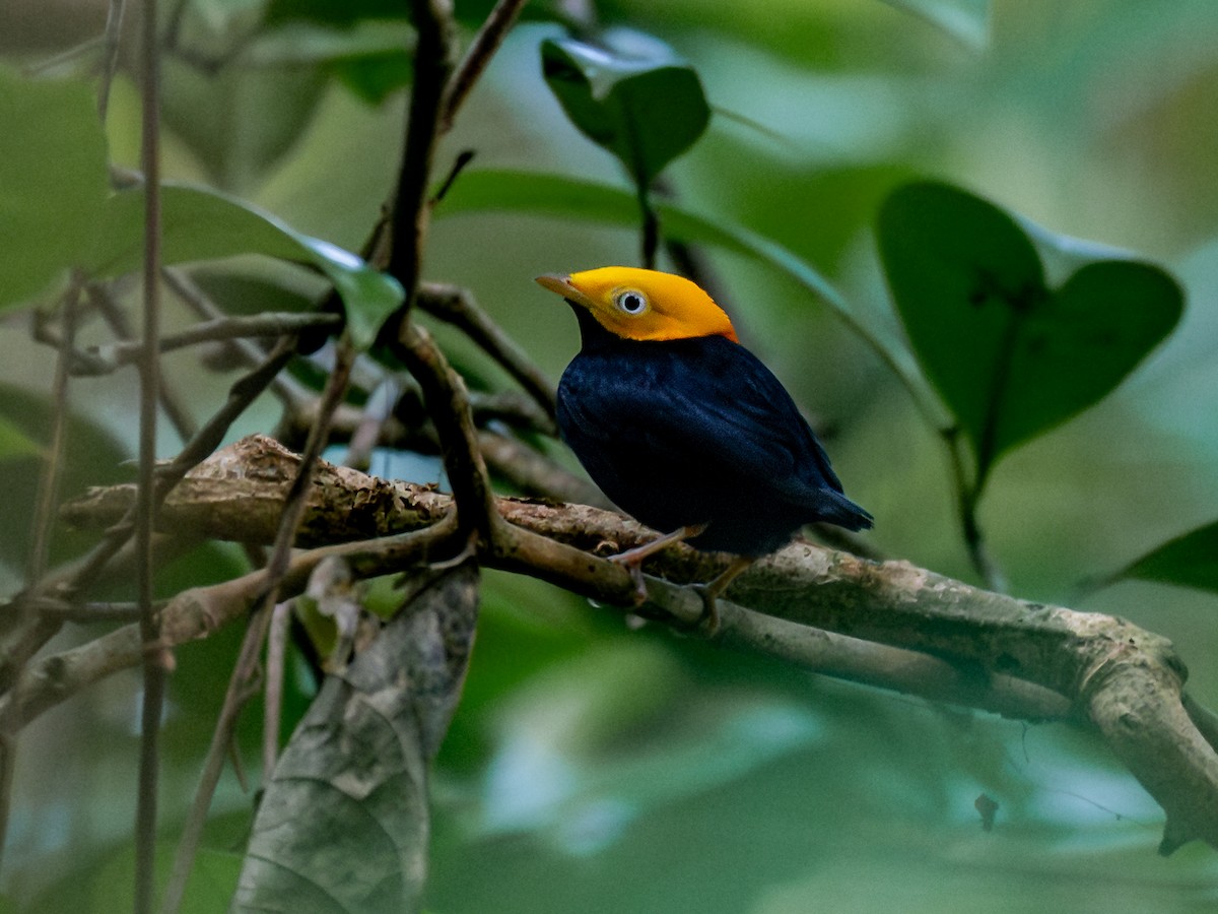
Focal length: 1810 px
Prompt: Please tell me the depth of the bare branch at pixel <487, 337> as seen from the camera.
A. 19.4cm
B. 87.0cm
C. 41.1cm
Response: C

Prompt: Please tell me the depth of the bird at pixel <686, 425> as seen from the camera.
A. 16.6cm
B. 66.8cm
C. 33.3cm
D. 8.3cm
Response: C

Prompt: Please tell me the depth of the surface at <420, 713> as seen from the camera.
A. 19.9cm
B. 28.5cm
C. 58.7cm
D. 40.9cm
Response: B

Prompt: Please tell me the depth of the surface at <935, 491> as seen from the camera.
A. 28.1cm
B. 58.1cm
Response: B

Prompt: Please tell me the depth of the surface at <433, 602> as seen from the camera.
A. 6.3cm
B. 62.4cm
C. 29.1cm
D. 13.6cm
Response: C

Prompt: Please tell me the depth of the surface at <682, 126> as seen from the camera.
A. 82.3cm
B. 40.8cm
Response: B

